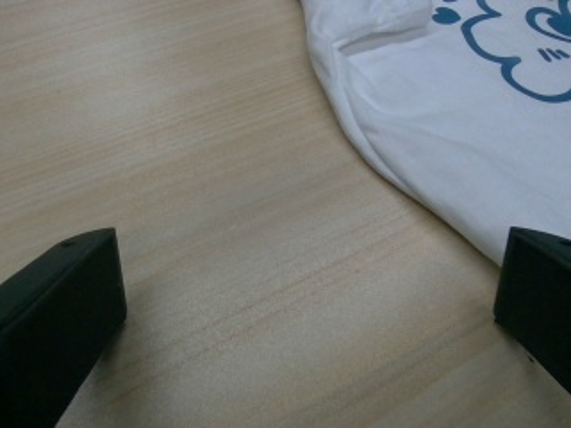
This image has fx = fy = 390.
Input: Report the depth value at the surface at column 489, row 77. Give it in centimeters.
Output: About 14.6 centimeters
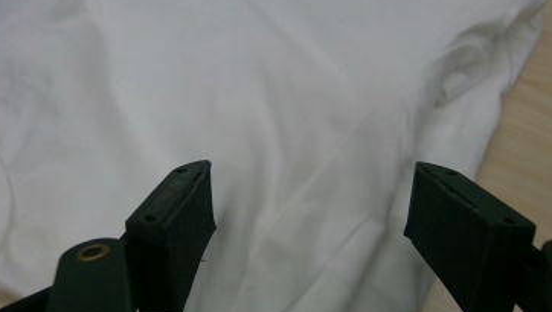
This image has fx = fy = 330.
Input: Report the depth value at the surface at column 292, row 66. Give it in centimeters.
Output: About 15.9 centimeters
